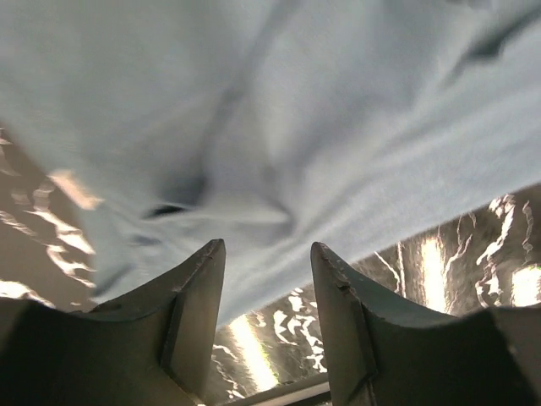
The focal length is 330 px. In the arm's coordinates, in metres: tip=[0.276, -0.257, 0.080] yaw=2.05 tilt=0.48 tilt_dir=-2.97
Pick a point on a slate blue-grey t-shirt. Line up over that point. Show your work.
Slate blue-grey t-shirt: at (271, 127)
Spot straight below the gripper: (252, 193)
Gap right in the image ≈ 0.013 m
Gap up in the image ≈ 0.042 m
Image right, in the arm's axes = (cos(yaw), sin(yaw)) = (cos(2.05), sin(2.05)) = (-0.461, 0.887)
Image up, in the arm's axes = (-sin(yaw), cos(yaw)) = (-0.887, -0.461)
Move = gap right * image right + gap up * image up = 0.013 * (-0.461, 0.887) + 0.042 * (-0.887, -0.461) = (-0.043, -0.008) m
Target = tip + move = (0.276, -0.257) + (-0.043, -0.008) = (0.233, -0.265) m
Length of the move = sqrt((-0.043)^2 + (-0.008)^2) = 0.044 m
Lined up already (within 0.02 m)? 0.044 >= 0.02, so no
